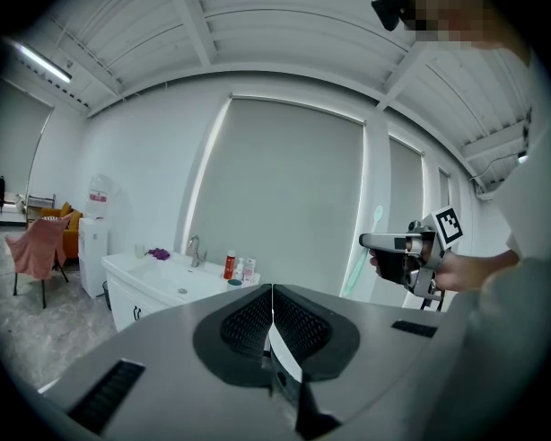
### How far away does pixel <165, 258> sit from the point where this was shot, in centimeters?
approx. 92.2 cm

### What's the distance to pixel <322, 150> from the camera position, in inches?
approx. 47.6 in

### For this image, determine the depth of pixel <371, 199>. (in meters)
approx. 1.050 m

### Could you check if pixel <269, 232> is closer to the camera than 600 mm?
no

